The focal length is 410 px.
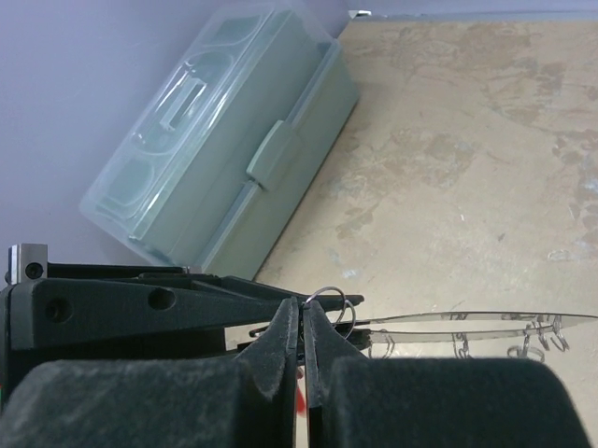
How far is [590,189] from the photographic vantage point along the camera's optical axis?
43.3cm

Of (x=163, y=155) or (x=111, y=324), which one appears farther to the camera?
(x=163, y=155)

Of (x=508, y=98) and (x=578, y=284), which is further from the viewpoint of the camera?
(x=508, y=98)

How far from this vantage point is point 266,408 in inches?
1.74

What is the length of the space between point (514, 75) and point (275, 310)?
0.554 metres

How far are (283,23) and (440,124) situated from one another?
0.260 m

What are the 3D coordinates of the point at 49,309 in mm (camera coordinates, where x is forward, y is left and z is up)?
(128, 79, -27)

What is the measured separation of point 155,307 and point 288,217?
1.622ft

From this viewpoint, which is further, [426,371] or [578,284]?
[578,284]

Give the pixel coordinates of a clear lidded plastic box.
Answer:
(222, 178)

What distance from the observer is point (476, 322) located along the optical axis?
43.0cm

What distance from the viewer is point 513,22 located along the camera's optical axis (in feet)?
1.969

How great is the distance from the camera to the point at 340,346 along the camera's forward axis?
0.095m

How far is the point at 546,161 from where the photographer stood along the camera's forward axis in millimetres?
473

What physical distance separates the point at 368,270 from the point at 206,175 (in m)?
0.242

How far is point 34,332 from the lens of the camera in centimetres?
12.3

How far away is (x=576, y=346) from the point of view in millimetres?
373

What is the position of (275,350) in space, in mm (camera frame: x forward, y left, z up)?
(92, 5, -29)
